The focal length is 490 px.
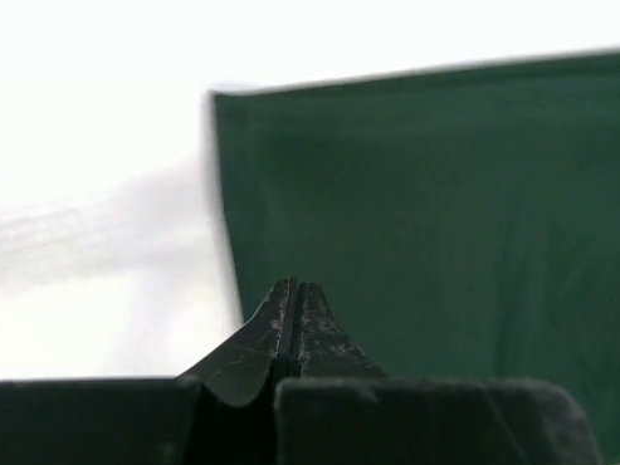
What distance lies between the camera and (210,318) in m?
0.211

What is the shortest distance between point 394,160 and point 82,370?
0.157 metres

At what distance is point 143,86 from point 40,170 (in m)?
0.048

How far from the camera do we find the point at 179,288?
204 millimetres

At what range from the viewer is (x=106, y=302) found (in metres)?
0.197

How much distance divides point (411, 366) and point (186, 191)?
0.138m

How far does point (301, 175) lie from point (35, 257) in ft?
0.349

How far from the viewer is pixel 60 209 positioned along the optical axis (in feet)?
0.602

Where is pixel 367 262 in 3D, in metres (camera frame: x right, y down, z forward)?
(0.026, 0.013, 0.220)

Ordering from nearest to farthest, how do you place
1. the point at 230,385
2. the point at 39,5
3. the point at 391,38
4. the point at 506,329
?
the point at 230,385 < the point at 39,5 < the point at 391,38 < the point at 506,329

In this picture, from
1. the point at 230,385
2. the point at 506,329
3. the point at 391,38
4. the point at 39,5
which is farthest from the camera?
the point at 506,329

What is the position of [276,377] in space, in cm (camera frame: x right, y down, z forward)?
(-0.5, 2.3, 7.8)

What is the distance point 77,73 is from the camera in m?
0.173

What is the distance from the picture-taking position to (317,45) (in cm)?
19.2

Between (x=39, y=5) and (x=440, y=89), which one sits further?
(x=440, y=89)

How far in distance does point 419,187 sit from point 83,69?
0.140m

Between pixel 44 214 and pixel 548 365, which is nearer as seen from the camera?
pixel 44 214

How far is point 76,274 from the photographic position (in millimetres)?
191

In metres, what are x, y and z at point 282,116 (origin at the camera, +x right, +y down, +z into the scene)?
(-0.011, -0.046, 0.196)

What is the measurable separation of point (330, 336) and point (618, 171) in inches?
8.55

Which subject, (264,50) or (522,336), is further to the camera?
(522,336)

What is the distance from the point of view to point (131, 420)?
0.106ft

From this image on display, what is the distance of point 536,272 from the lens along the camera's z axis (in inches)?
9.73
